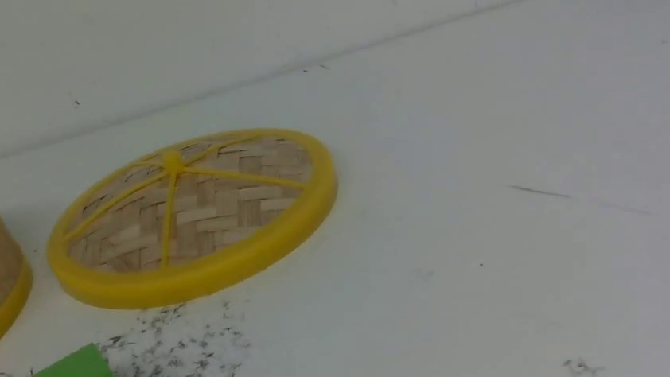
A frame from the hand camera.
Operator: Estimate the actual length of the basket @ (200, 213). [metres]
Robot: 0.209 metres
